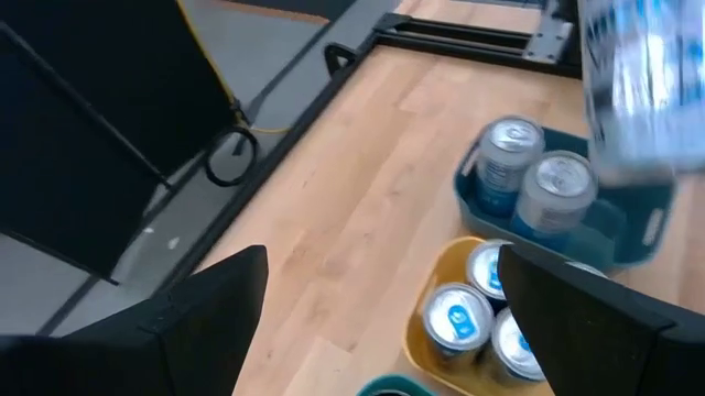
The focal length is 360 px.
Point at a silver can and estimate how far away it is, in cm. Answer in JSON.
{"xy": [512, 136], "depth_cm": 37.6}
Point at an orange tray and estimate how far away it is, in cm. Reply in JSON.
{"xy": [461, 378], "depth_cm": 36.1}
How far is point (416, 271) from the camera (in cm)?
44.2
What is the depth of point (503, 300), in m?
0.27
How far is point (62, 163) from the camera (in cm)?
132.4
